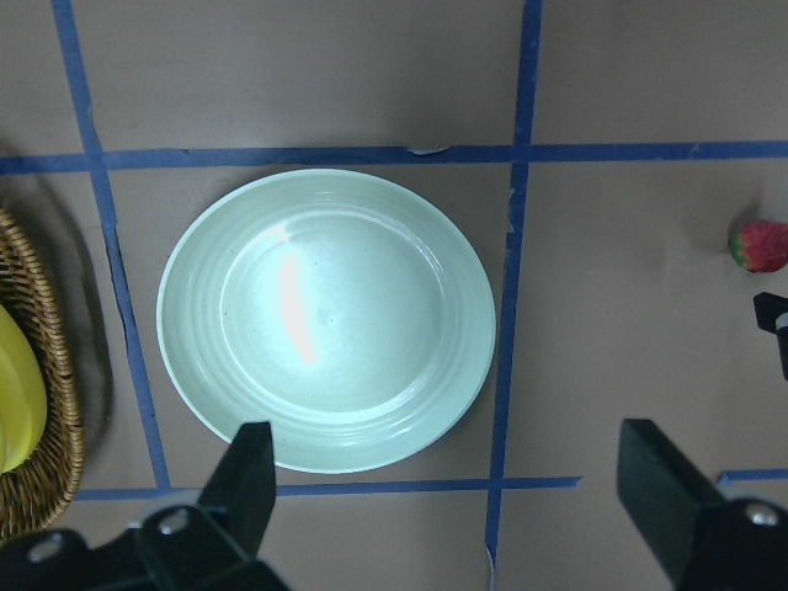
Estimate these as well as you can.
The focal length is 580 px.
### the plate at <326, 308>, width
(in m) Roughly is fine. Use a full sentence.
From the image, the width of the plate at <326, 308> is estimated at 0.19 m.

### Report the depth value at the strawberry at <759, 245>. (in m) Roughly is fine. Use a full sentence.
The strawberry at <759, 245> lies at roughly 0.33 m from the camera.

